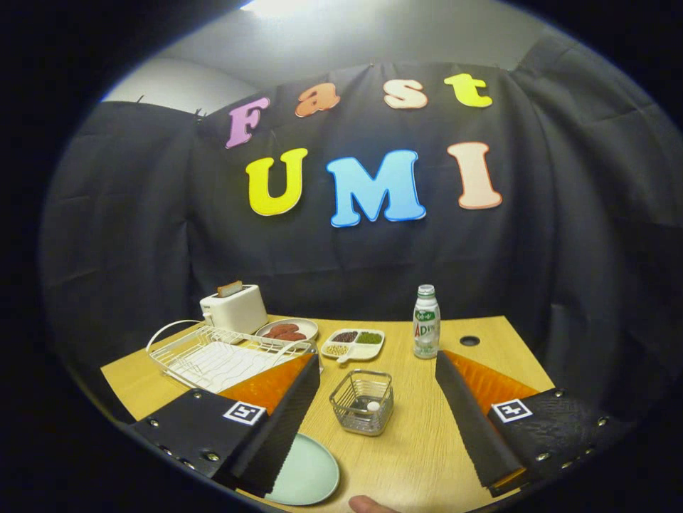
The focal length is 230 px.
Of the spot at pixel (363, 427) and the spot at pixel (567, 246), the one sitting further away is the spot at pixel (567, 246).
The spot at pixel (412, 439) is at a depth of 22.7 cm.
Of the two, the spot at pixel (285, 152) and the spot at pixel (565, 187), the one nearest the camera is the spot at pixel (565, 187).
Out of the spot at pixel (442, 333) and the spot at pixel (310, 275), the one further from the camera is the spot at pixel (310, 275).
